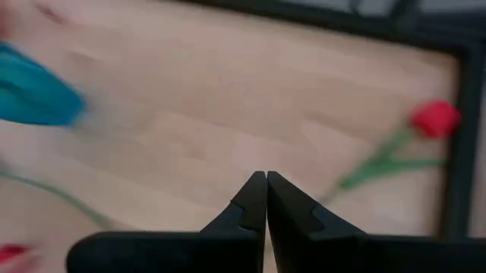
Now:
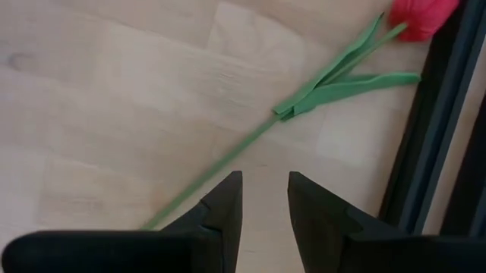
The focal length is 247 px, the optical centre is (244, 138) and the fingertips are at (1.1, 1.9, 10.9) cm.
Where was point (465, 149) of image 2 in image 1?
out of view
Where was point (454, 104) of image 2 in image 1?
[471, 179]
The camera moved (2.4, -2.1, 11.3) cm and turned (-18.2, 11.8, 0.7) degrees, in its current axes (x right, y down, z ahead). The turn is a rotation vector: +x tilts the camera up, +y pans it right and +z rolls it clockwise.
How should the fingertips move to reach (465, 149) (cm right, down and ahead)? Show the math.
Same point in image 1: out of view, so can't triangulate
Depth by eye ≈ 19.0 cm
Right of the camera ≈ 17.3 cm
Down from the camera ≈ 0.9 cm
Offset = (right, down, depth) − fingertips = (17.3, 0.9, 19.0) − (1.1, 1.9, 10.9) = (16.2, -1.0, 8.1) cm
Is that point where the fingertips would close? no
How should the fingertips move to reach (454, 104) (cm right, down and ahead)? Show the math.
Same point in image 1: (471, 179)
Lens distortion: small
Without the rotation = (471, 179) rotated by (18.2, -11.8, -0.7) degrees = (391, 97)
Parallax in x = 391 − 454 = -63 px
Pixels from centre = 391 − 244 = 147 px
Depth = (focal length × move right − pixels from centre × move ahead) ÷ parallax = (247 × 2.4 − 147 × 11.3) ÷ (-63) = (592.8 − 1661.1) ÷ (-63) = -1068.3 ÷ (-63) = 17.0 cm
Right of the camera ≈ 14.7 cm
Down from the camera ≈ -2.4 cm
Offset = (right, down, depth) − fingertips = (14.7, -2.4, 17.0) − (1.1, 1.9, 10.9) = (13.6, -4.3, 6.1) cm
Is that point where the fingertips would close? no
